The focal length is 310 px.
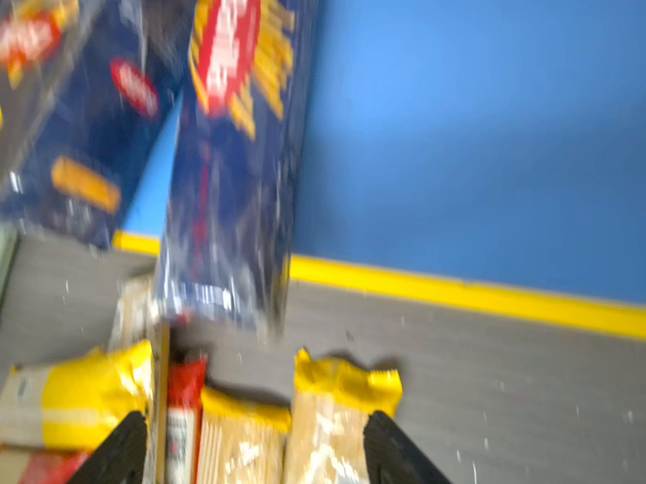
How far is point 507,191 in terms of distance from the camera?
6.20 inches

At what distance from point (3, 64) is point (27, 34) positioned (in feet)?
0.084

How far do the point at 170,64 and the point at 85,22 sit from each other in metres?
0.047

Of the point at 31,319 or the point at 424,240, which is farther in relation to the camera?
the point at 31,319

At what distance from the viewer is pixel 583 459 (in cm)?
25.3

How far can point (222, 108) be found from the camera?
14.6 cm

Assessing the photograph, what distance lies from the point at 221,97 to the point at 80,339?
0.374 metres

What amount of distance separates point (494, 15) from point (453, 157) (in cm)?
6.9

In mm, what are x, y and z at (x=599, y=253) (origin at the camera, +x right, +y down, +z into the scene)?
(104, 4, 148)

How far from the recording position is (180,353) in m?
0.319

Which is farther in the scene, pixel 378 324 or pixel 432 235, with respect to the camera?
pixel 378 324

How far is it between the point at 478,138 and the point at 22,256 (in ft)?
1.891

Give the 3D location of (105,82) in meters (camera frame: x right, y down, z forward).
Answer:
(-0.117, -0.081, 0.150)

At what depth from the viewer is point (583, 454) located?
0.254m

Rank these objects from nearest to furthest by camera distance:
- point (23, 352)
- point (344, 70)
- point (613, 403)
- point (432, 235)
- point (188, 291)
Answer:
point (188, 291) → point (432, 235) → point (344, 70) → point (613, 403) → point (23, 352)

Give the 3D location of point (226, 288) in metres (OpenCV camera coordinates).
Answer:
(-0.042, 0.019, 0.129)

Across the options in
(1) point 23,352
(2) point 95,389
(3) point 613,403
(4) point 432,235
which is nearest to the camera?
(4) point 432,235

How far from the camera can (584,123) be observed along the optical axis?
6.24 inches

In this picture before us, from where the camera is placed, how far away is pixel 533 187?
0.513ft

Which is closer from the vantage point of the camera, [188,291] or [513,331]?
[188,291]

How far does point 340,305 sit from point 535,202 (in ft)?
0.592

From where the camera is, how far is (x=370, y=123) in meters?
0.176

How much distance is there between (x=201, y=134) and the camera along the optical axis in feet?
0.476
